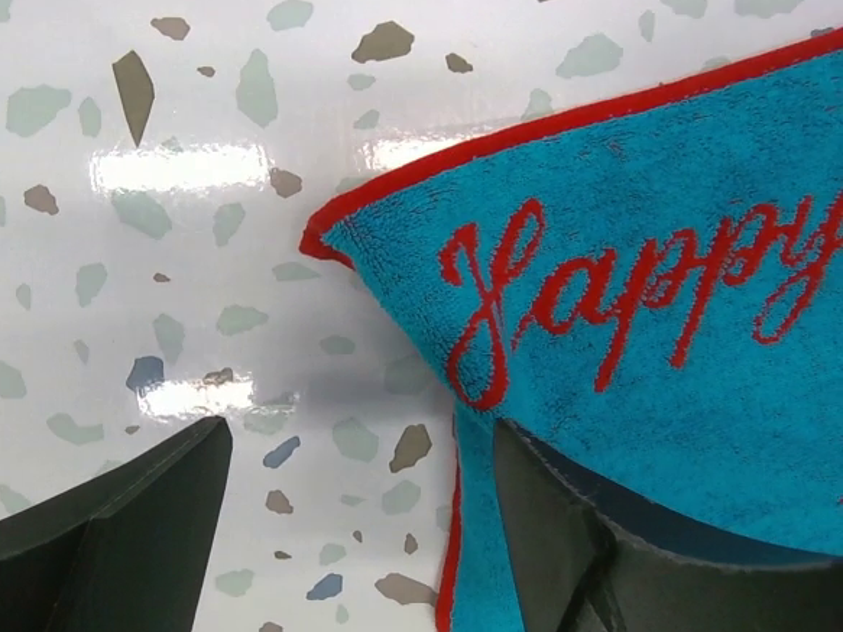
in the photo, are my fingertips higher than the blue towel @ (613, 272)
No.
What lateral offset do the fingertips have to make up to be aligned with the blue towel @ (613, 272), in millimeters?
Maybe 84mm to the right.
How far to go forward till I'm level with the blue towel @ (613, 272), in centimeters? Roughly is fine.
6cm more.
